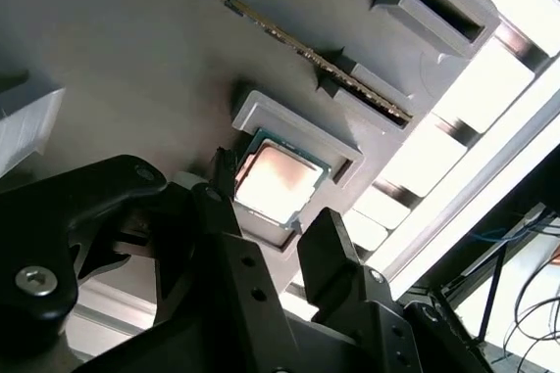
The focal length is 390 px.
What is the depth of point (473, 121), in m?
0.181
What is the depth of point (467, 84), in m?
0.171
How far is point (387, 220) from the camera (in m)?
0.208
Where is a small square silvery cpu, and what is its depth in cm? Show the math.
Position in the image: (278, 177)
Endpoints: (258, 215), (295, 148)
Apparent size = √((295 − 258)² + (215 − 148)²) = 77 px
True size ≈ 3.5 cm
Depth = focal length × true size ÷ apparent size = 390 × 3.5 ÷ 77 = 17.7 cm
